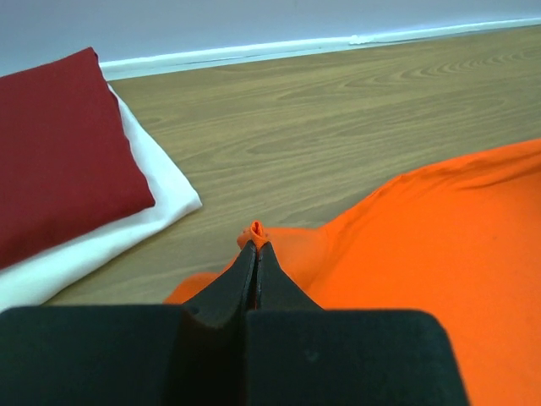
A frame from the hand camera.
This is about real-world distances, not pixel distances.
Between pixel (161, 238) and pixel (395, 17), the distance is forty-seven centimetres.
Between pixel (145, 161) and pixel (160, 150), the distance is two centimetres.
Between pixel (272, 167) and pixel (215, 178), the distance is seven centimetres.
Of pixel (395, 17) and pixel (506, 341), the one in front from the camera's view is pixel (506, 341).
Comparing how far pixel (272, 167) and pixel (145, 161) are from the camera, the nearer is pixel (145, 161).
